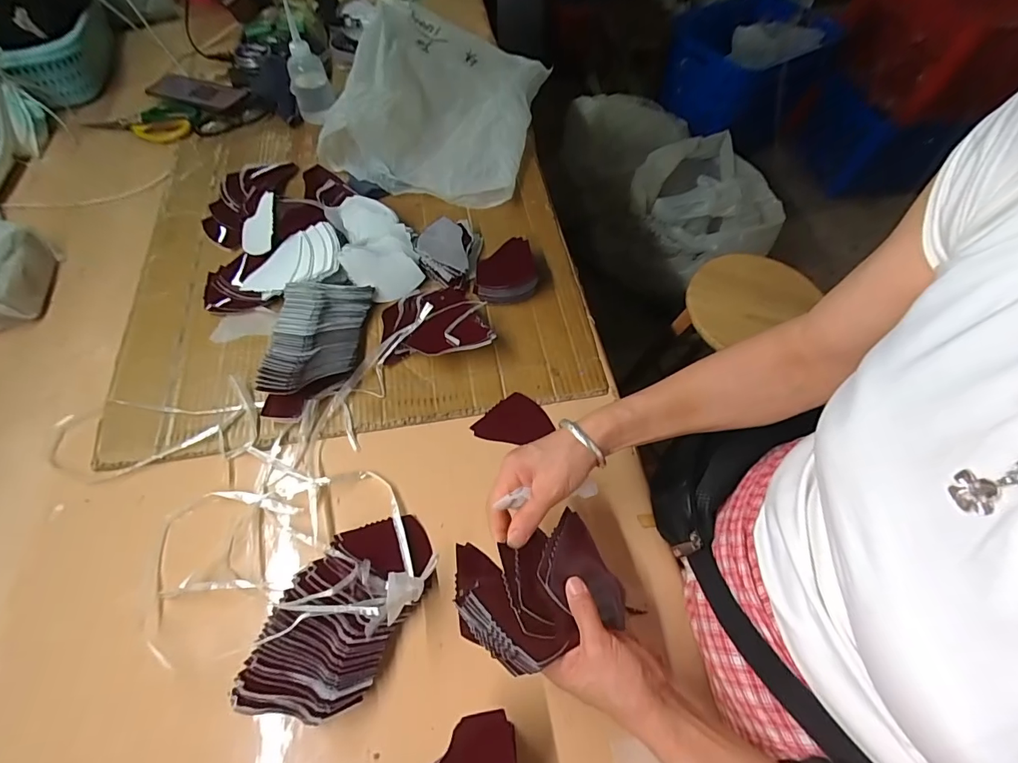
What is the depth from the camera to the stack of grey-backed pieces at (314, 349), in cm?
56.1
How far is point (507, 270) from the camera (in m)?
0.624
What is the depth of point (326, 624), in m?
0.396
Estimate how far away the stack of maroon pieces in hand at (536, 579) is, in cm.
38.9
